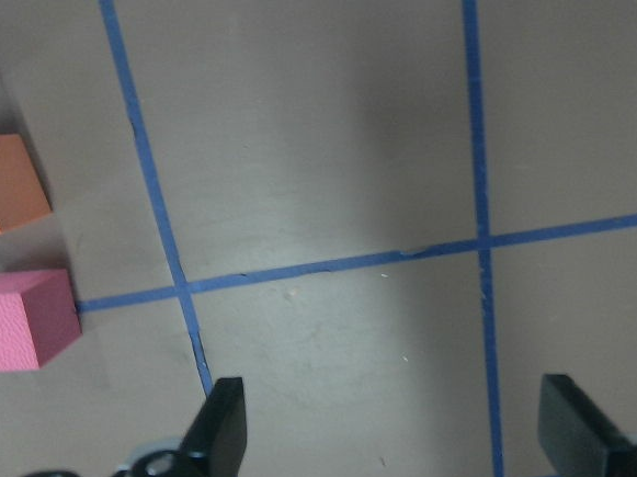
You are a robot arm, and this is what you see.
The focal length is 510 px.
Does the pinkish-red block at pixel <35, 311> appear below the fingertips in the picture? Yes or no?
No
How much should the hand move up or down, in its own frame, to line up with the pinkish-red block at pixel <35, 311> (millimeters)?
down: 39
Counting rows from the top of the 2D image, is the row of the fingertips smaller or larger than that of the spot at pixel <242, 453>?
Smaller
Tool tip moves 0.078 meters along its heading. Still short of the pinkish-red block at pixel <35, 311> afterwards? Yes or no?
Yes
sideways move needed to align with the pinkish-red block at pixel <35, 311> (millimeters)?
left: 243
